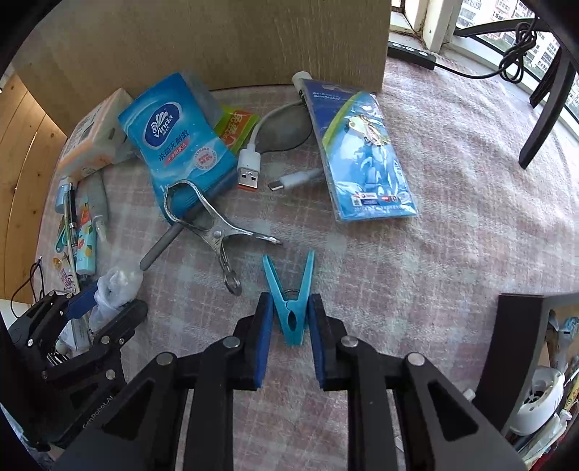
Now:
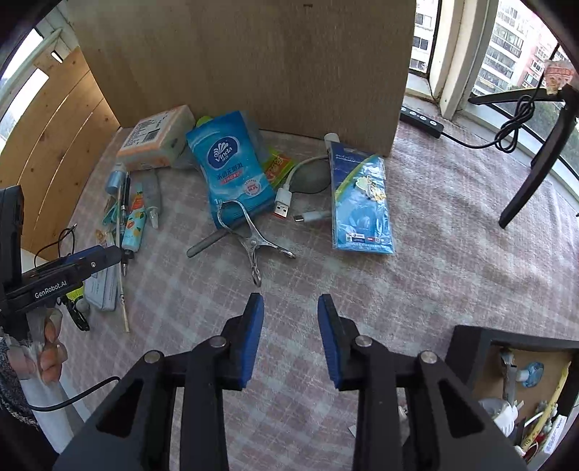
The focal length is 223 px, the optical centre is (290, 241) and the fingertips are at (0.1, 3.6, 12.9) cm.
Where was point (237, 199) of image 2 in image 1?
[187, 179]
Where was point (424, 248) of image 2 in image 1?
[451, 202]
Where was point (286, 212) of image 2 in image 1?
[257, 181]
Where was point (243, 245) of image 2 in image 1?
[205, 240]
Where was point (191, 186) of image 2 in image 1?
[137, 179]
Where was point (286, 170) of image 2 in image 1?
[248, 127]
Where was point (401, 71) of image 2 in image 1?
out of view
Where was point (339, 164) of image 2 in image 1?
[320, 103]
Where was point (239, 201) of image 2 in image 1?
[189, 181]
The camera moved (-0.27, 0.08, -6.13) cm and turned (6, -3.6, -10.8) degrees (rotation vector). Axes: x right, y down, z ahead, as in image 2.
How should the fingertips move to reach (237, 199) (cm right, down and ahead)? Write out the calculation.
In image 1: (187, 179)
Lens distortion: too large to triangulate
Estimated depth ~ 20.3 cm
Right of the camera ~ -5.0 cm
Down from the camera ~ -3.9 cm
From the fingertips = (right, down, depth) - fingertips = (-5.0, -3.9, 20.3) - (0.1, 3.6, 12.9) = (-5.1, -7.5, 7.4) cm
Between the fingers? no
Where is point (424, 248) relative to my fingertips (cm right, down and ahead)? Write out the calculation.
In image 1: (451, 202)
Lens distortion: too large to triangulate
Estimated depth ~ 17.5 cm
Right of the camera ~ 12.1 cm
Down from the camera ~ 0.7 cm
From the fingertips = (right, down, depth) - fingertips = (12.1, 0.7, 17.5) - (0.1, 3.6, 12.9) = (12.0, -2.9, 4.6) cm
Between the fingers? no
